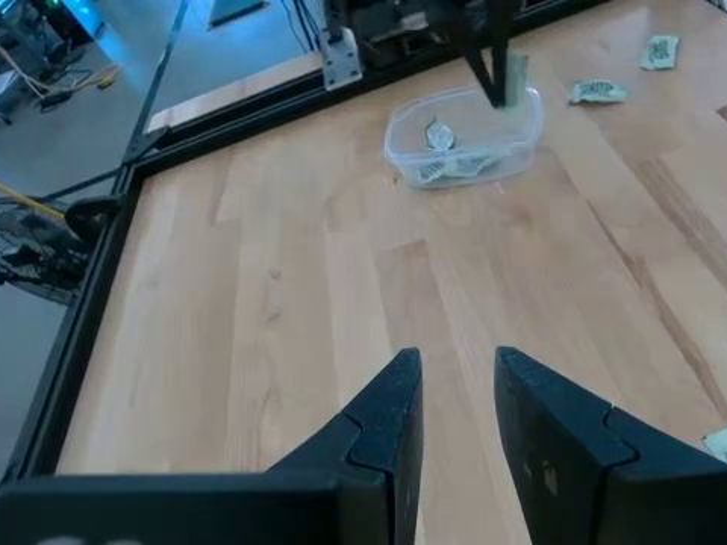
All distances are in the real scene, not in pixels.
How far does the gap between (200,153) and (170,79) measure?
322.0 cm

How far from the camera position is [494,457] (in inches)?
11.79

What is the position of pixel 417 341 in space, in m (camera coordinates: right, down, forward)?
(0.042, 0.053, 0.375)

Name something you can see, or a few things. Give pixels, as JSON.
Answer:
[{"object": "clear tub", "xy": [420, 144]}]

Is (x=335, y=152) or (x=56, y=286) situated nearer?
(x=335, y=152)

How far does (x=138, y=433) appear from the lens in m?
0.419

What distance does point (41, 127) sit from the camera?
12.126 ft

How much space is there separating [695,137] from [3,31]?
519.1cm

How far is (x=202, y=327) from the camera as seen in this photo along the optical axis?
1.548ft

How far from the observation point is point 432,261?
0.419 meters

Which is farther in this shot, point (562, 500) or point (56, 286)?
point (56, 286)

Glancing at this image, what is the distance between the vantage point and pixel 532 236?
0.396 m

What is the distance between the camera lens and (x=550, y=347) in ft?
1.085

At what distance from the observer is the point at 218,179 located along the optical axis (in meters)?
0.631

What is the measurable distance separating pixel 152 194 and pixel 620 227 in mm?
562

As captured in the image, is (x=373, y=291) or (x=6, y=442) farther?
(x=6, y=442)

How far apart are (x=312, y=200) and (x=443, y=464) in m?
0.317

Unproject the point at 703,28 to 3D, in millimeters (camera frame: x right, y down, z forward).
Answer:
(358, -258, 483)
